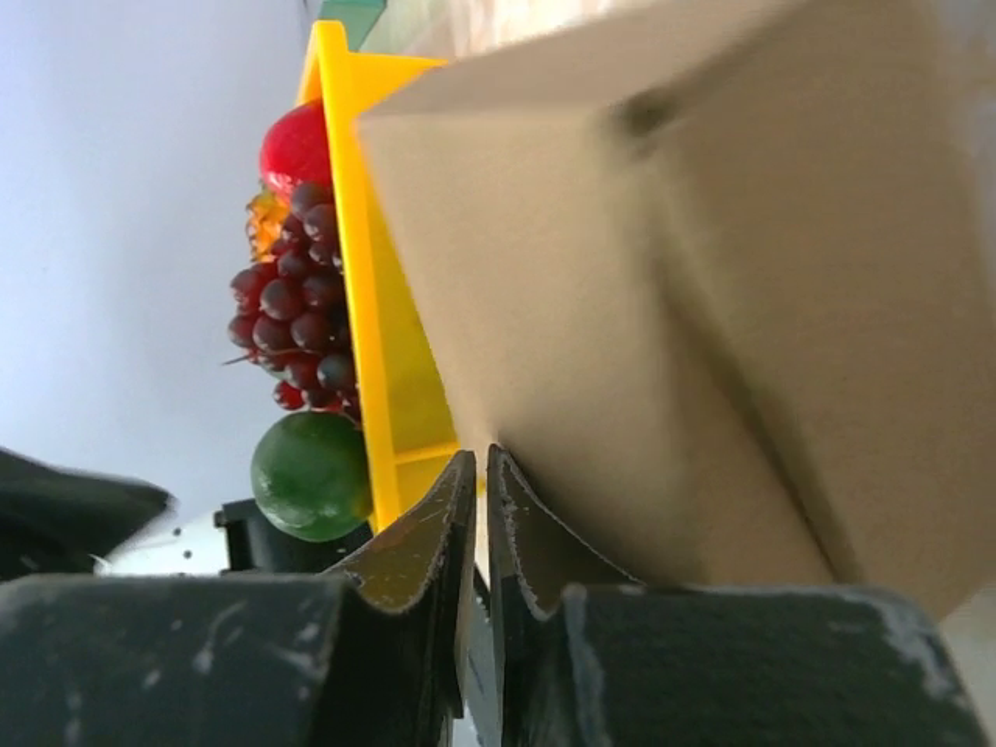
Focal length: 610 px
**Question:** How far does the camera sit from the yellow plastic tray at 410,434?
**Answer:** In this image, the depth of the yellow plastic tray at 410,434 is roughly 30.3 centimetres.

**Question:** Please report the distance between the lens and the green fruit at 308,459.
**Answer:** The estimated depth of the green fruit at 308,459 from the camera is 29.6 centimetres.

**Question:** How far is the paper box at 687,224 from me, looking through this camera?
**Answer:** From where the picture was taken, the paper box at 687,224 is about 7.0 centimetres away.

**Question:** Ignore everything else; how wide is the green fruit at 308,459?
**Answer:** To fit around the green fruit at 308,459, the fingers should spread 6.0 centimetres.

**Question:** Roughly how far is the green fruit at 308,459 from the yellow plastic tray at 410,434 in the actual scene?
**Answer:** Taking depth into account, the green fruit at 308,459 and the yellow plastic tray at 410,434 are 5.0 centimetres apart.

